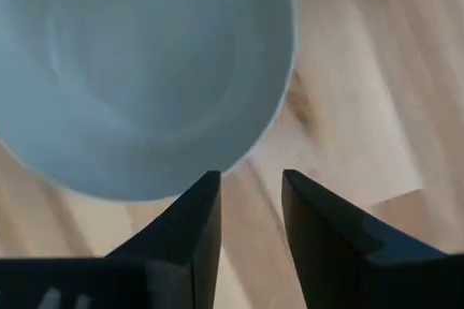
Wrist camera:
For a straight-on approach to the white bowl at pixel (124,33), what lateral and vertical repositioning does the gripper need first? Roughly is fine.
Relative to where the gripper currently aims, the white bowl at pixel (124,33) lies 7 centimetres left and 3 centimetres up.

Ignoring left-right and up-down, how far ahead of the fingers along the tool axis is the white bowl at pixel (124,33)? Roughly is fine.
Ignoring sideways offset, the white bowl at pixel (124,33) is ahead of the fingertips along the gripper's pointing direction by 12 centimetres.

